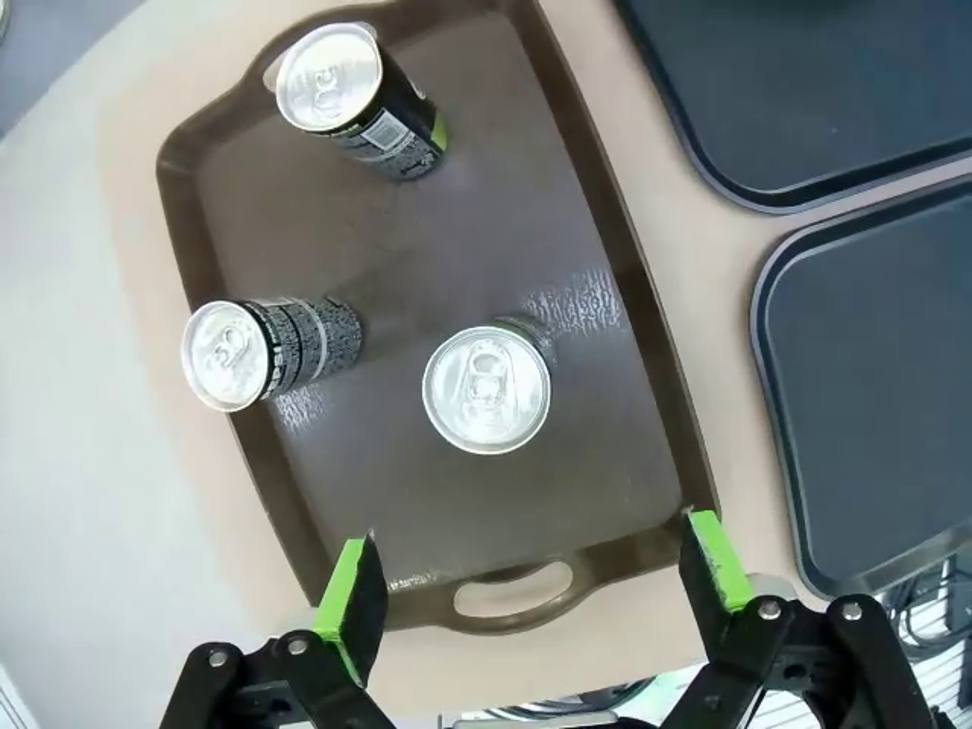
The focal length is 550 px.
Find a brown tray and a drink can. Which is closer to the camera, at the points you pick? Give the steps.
Brown tray: at (518, 227), depth ≈ 32.0 cm
Drink can: at (488, 375), depth ≈ 21.7 cm
Compare the depths: 21.7 < 32.0
Closer to the camera: drink can
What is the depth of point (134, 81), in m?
0.35
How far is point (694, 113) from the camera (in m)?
0.29
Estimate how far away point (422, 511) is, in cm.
36.1
